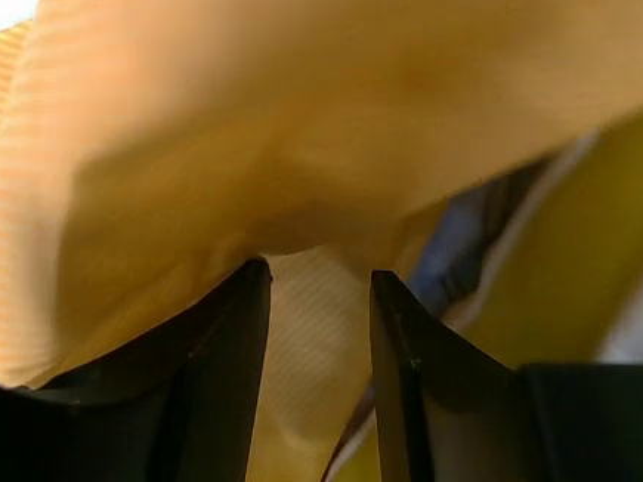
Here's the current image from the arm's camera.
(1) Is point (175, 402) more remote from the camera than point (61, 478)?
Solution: Yes
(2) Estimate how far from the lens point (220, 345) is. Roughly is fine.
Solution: 4 inches
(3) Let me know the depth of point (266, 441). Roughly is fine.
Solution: 6 inches
